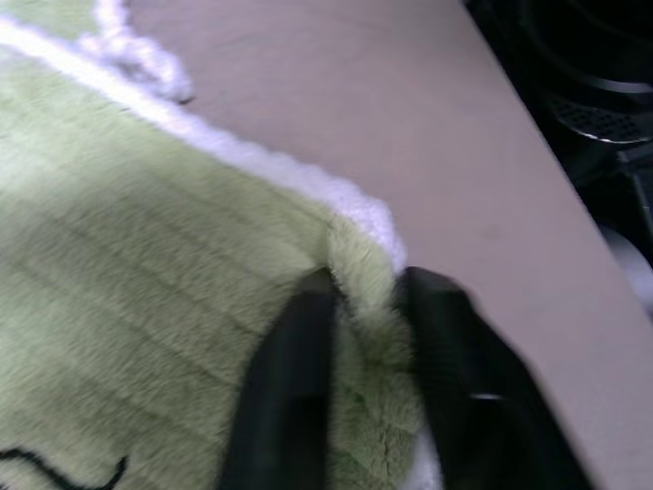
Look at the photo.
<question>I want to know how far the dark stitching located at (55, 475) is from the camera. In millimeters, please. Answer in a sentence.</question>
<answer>Looking through the camera, the dark stitching located at (55, 475) is about 81 millimeters away.</answer>
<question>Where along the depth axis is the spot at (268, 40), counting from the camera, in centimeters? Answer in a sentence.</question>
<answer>The spot at (268, 40) lies at roughly 13.5 centimeters from the camera.</answer>
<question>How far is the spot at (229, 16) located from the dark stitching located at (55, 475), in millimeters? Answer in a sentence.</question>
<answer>The straight-line distance between the spot at (229, 16) and the dark stitching located at (55, 475) is 137 millimeters.</answer>
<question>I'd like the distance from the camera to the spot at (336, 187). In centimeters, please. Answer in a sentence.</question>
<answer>In camera coordinates, the spot at (336, 187) has a depth of 11.1 centimeters.</answer>
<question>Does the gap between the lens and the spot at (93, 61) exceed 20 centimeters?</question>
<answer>no</answer>
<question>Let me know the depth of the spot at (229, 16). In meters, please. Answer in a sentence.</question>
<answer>The distance from the camera to the spot at (229, 16) is 0.134 meters.</answer>
